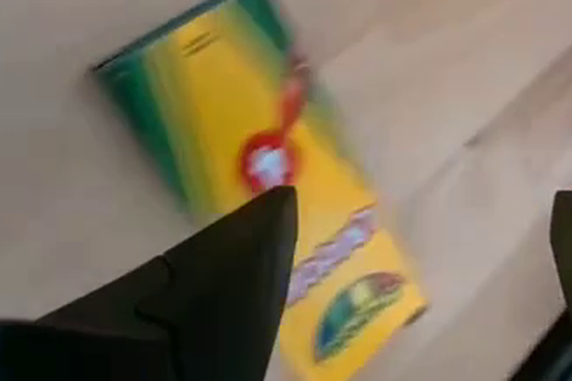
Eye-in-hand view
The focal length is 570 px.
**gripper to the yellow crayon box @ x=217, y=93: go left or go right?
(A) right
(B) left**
(B)

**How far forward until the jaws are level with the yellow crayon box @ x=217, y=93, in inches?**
0.6 inches.

